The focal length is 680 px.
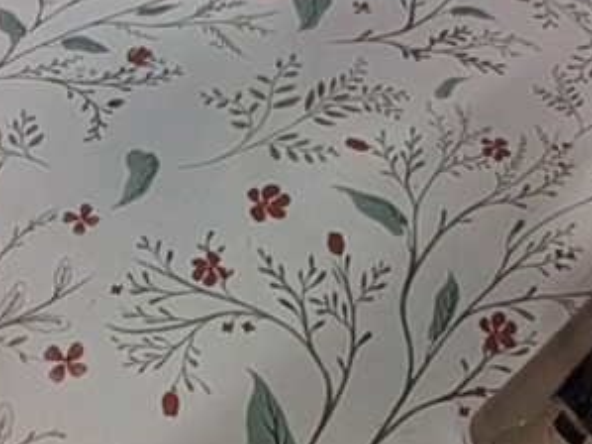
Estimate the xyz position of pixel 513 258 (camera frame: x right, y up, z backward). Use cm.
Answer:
(8.3, -1.5, -25.0)

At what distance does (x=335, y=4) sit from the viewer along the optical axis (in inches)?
12.76

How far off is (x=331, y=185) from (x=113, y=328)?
99 mm

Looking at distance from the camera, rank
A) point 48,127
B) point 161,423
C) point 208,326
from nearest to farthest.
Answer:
point 161,423, point 208,326, point 48,127

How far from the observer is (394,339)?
0.736 ft

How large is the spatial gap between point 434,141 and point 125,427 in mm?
168

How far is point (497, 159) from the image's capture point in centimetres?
27.9

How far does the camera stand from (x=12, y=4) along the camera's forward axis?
293 mm

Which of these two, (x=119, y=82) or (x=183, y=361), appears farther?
(x=119, y=82)

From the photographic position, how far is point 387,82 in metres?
0.296

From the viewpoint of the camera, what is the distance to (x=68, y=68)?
0.274 meters

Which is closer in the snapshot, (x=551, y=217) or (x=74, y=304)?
(x=74, y=304)

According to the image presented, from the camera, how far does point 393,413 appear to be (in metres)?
0.209

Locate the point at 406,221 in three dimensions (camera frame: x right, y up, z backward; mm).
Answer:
(42, 0, -253)

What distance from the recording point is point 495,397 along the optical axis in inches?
7.84

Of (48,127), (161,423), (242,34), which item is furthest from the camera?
(242,34)

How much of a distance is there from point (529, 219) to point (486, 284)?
4.0cm

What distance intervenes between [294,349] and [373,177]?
0.081 meters

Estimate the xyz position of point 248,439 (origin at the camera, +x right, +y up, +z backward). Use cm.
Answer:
(-1.4, -6.6, -19.8)

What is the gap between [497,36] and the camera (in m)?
0.329

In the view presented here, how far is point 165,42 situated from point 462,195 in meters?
0.145

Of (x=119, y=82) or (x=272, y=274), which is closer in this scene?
(x=272, y=274)

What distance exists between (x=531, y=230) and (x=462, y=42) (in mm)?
112
